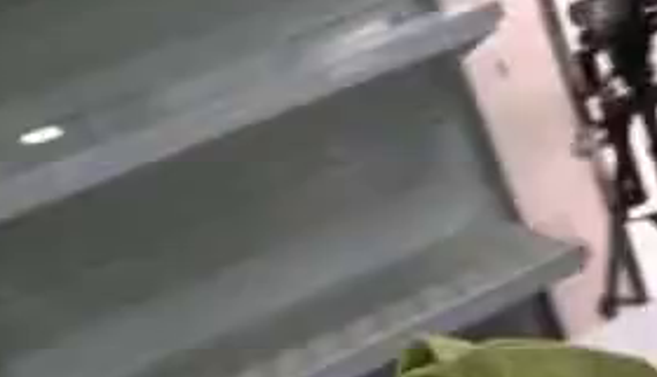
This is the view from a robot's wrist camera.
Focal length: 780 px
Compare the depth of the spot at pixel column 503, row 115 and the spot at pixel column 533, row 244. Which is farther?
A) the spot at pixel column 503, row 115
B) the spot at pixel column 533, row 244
A
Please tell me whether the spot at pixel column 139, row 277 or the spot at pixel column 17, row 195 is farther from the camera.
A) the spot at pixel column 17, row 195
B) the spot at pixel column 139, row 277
B
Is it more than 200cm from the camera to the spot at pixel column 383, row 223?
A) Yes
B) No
B
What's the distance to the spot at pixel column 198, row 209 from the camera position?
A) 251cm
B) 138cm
B
